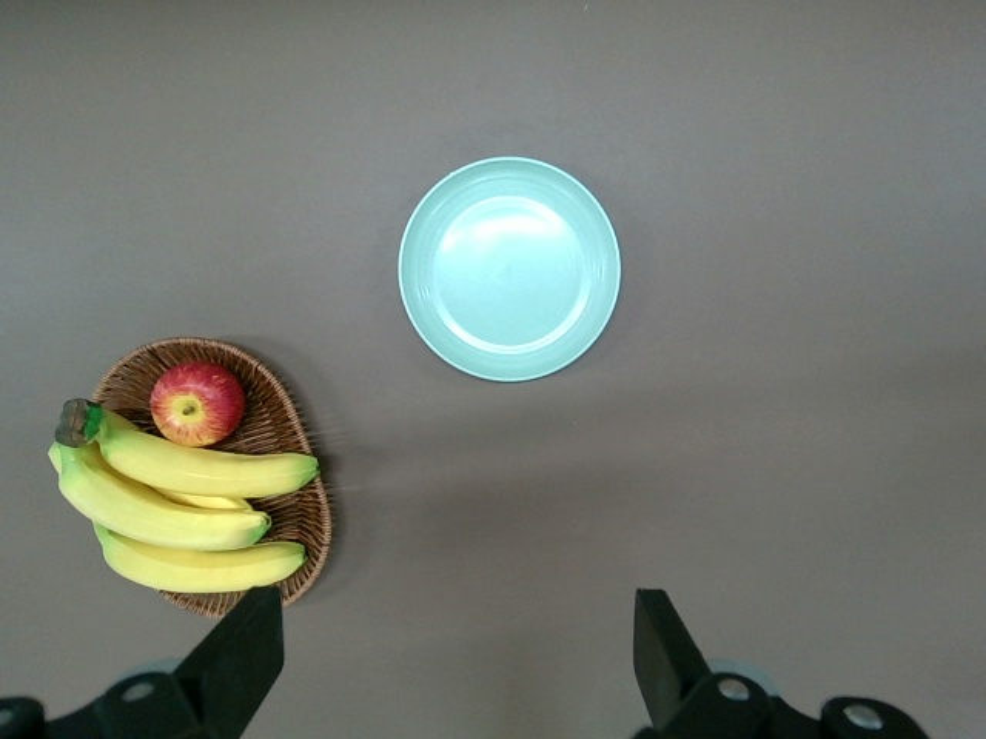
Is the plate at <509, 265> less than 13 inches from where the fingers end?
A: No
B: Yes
A: No
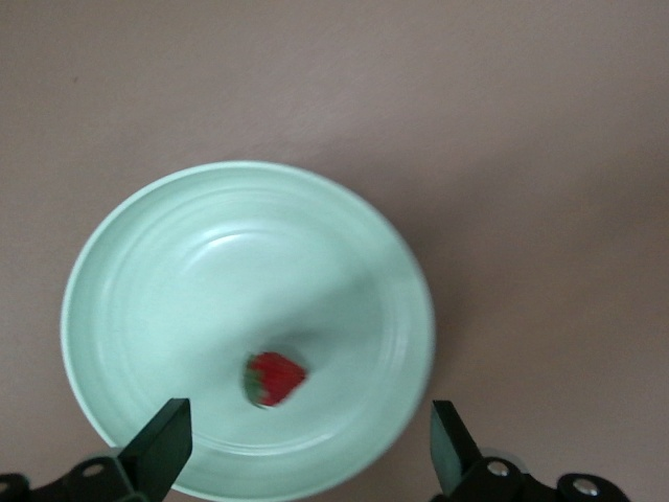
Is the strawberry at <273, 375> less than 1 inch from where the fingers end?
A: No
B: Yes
A: No
